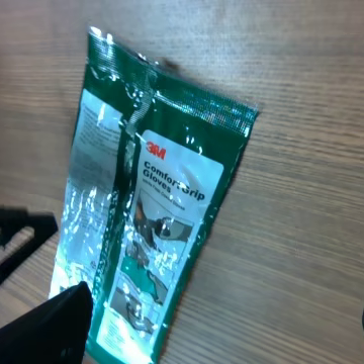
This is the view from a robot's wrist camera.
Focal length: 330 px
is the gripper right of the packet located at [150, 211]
Yep.
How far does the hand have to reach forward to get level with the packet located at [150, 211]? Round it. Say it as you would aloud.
Six inches.
